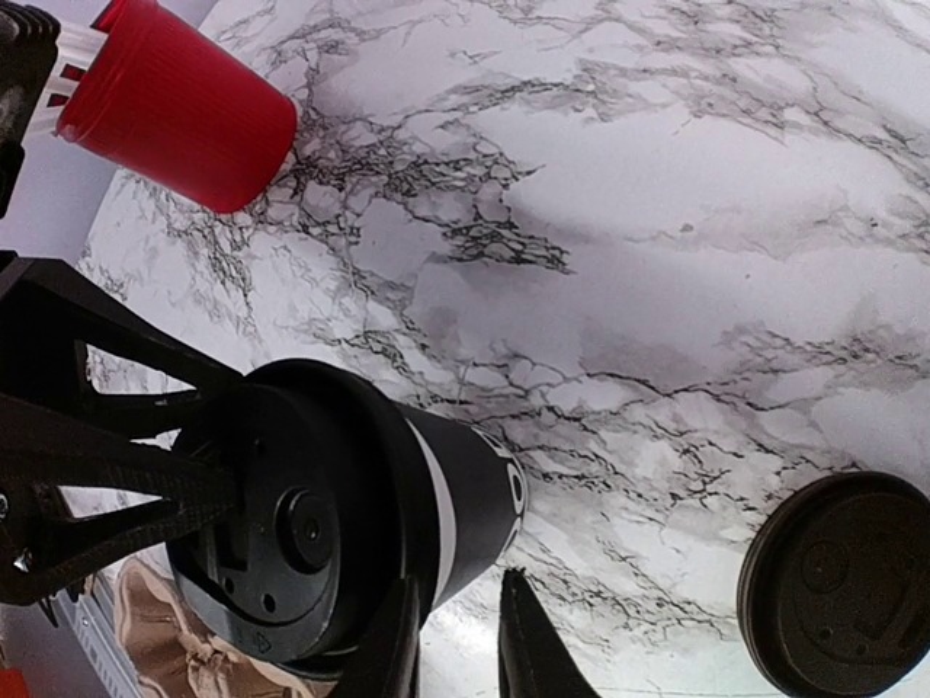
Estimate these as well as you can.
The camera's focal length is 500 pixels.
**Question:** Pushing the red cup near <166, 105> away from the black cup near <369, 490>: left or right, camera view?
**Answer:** left

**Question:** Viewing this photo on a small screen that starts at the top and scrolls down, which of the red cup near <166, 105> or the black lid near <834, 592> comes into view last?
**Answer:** the black lid

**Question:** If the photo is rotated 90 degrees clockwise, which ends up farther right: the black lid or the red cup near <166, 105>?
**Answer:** the red cup

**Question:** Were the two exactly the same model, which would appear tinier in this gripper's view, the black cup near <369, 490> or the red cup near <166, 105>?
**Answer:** the red cup

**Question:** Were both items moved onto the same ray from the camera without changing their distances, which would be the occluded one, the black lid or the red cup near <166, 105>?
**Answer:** the red cup

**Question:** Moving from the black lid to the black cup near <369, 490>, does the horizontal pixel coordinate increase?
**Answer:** no

